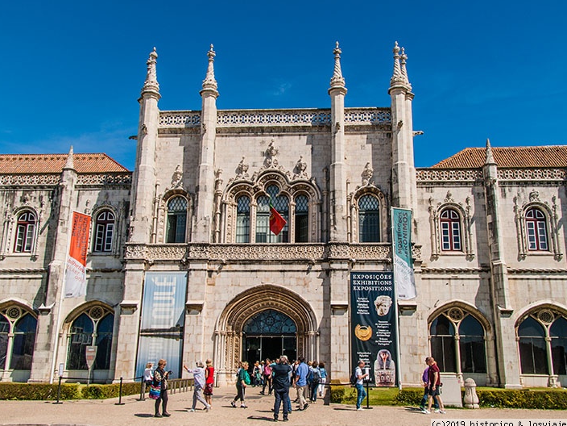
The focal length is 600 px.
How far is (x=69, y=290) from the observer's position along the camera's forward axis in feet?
95.1

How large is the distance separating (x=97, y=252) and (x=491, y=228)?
2081 cm

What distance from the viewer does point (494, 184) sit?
31201mm

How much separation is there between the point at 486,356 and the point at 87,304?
20.5 meters

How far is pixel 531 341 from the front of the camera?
29799 millimetres

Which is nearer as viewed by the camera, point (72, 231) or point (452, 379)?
point (452, 379)

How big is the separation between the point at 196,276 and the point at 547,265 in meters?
17.8

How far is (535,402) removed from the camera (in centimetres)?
2071

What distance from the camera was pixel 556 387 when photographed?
1134 inches

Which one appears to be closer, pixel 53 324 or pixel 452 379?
pixel 452 379

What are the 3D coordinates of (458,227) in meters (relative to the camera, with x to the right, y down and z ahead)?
(9.24, 0.79, 31.50)

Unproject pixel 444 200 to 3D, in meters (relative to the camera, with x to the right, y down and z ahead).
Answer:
(8.54, -0.66, 31.75)

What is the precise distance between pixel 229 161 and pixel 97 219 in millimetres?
7999

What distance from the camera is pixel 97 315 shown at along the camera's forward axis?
103ft

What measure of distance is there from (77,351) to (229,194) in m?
11.3

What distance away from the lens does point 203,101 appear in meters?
32.7

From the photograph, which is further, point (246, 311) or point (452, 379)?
point (246, 311)

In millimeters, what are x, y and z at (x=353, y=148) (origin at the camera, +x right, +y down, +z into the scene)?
(3754, -3495, 32154)

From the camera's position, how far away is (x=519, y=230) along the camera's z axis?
31.1 m

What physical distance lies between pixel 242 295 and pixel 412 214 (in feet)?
30.7

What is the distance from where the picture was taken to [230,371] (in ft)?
96.1
